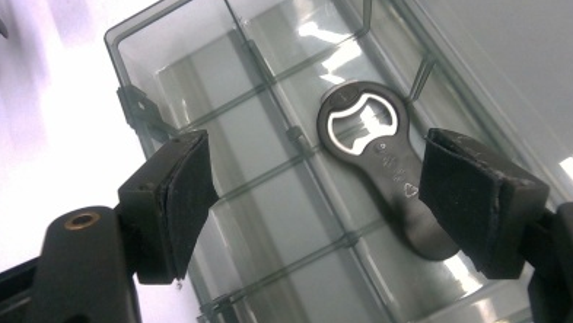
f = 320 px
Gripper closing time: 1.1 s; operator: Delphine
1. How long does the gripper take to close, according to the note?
1.1 s
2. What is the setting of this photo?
A clear plastic box with compartments sits on a pale surface.
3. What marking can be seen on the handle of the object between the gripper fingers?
It has a small white heart outline, with other small light marks near it.
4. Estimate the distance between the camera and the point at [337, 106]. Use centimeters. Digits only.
16.7
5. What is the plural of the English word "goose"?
Geese
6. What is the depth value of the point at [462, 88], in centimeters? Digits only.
16.4
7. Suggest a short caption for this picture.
Black bottle opener in a clear box
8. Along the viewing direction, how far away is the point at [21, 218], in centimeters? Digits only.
20.3
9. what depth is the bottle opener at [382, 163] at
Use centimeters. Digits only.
15.3
